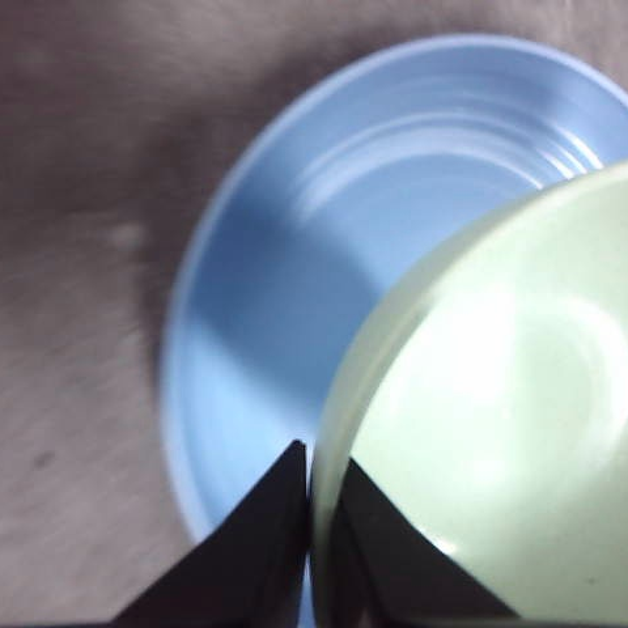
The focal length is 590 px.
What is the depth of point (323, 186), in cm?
19.1
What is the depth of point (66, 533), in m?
0.183
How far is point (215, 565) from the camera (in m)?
0.077
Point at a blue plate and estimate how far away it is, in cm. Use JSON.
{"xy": [438, 130], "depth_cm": 19.8}
